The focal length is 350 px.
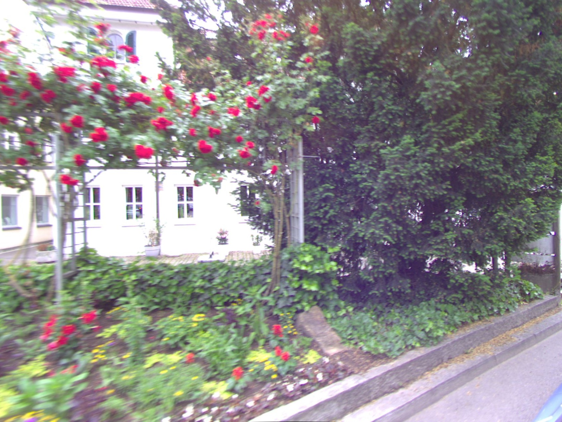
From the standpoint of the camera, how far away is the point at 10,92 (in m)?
3.52

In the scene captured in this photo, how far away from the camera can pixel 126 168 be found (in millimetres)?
3505

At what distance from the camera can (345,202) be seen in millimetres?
4021

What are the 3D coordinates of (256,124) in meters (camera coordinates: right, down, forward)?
(-0.24, -0.84, 3.54)

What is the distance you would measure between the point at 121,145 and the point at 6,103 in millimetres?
1180

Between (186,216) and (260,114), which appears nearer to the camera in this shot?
(260,114)

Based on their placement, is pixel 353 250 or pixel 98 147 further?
pixel 353 250

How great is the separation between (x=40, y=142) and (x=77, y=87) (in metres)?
1.22

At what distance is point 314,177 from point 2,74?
10.0ft

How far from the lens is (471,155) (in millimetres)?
3352

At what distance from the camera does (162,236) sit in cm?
1215

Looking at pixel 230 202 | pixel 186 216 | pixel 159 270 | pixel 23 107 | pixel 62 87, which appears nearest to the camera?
pixel 62 87

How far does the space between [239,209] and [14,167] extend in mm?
2638

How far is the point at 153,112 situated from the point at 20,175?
1.51 metres

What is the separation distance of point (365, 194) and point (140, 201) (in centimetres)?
1020

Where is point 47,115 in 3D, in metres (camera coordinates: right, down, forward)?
(-2.19, -0.87, 3.37)

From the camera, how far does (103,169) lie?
3.69 metres

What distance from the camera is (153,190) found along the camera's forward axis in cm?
1212

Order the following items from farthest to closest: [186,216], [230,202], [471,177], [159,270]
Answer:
[186,216], [159,270], [230,202], [471,177]

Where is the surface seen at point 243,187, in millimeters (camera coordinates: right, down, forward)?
(-567, -342, 5383)

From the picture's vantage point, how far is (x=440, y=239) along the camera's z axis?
3.53 metres

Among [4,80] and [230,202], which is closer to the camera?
[4,80]

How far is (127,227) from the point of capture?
39.5 feet
